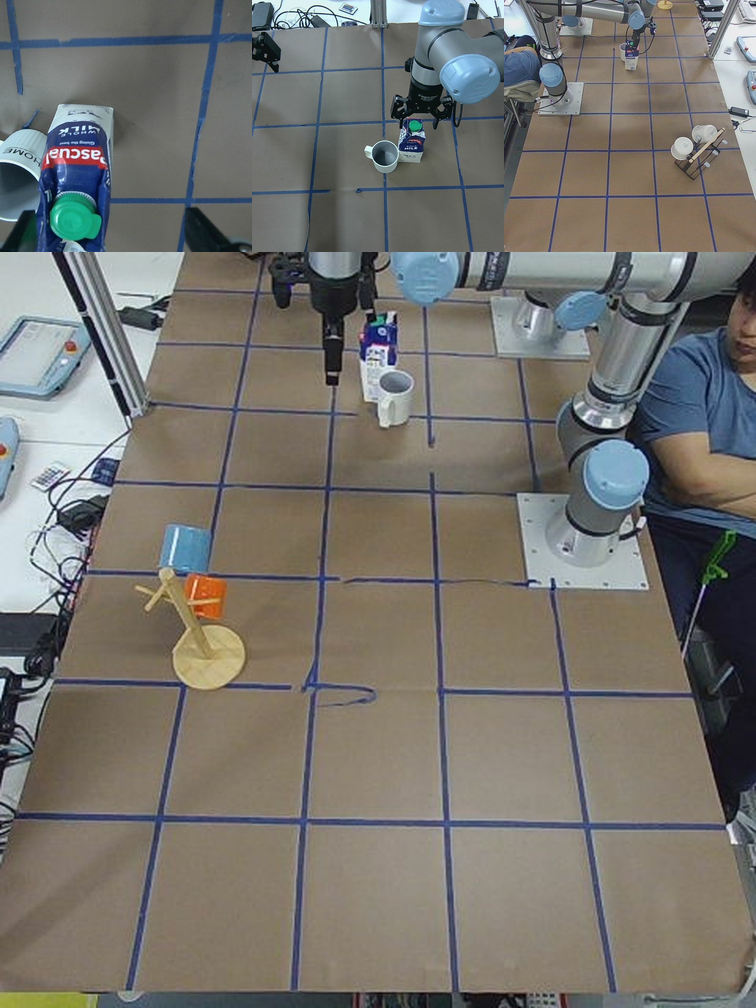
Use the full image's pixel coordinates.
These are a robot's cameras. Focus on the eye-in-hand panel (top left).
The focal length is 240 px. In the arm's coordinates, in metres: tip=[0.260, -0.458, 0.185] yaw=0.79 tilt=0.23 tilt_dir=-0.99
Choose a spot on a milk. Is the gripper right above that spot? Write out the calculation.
Milk: pixel (78, 158)
Spot straight below the gripper: (109, 207)
Gap right in the image ≈ -0.022 m
Gap up in the image ≈ 0.031 m
Image right, in the arm's axes = (cos(yaw), sin(yaw)) = (cos(0.79), sin(0.79)) = (0.704, 0.710)
Image up, in the arm's axes = (-sin(yaw), cos(yaw)) = (-0.710, 0.704)
Move = gap right × image right + gap up × image up = -0.022 × (0.704, 0.710) + 0.031 × (-0.710, 0.704) = (-0.037, 0.006) m
Target = tip + move = (0.260, -0.458) + (-0.037, 0.006) = (0.223, -0.452) m
Distance to move = √((-0.037)² + 0.006²) = 0.037 m
Lined up (within 0.02 m)? 0.037 ≥ 0.02, so no
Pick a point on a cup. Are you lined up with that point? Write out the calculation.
Cup: pixel (6, 183)
Spot straight below the gripper: (109, 207)
Gap right in the image ≈ -0.134 m
Gap up in the image ≈ -0.069 m, ignoring height (the point only appears above the landing spot because of the viewpoint)
Image right, in the arm's axes = (cos(yaw), sin(yaw)) = (cos(0.79), sin(0.79)) = (0.704, 0.710)
Image up, in the arm's axes = (-sin(yaw), cos(yaw)) = (-0.710, 0.704)
Move = gap right × image right + gap up × image up = -0.134 × (0.704, 0.710) + (-0.069) × (-0.710, 0.704) = (-0.045, -0.144) m
Target = tip + move = (0.260, -0.458) + (-0.045, -0.144) = (0.215, -0.602) m
Distance to move = √((-0.045)² + (-0.144)²) = 0.151 m
Lined up (within 0.02 m)? 0.151 ≥ 0.02, so no
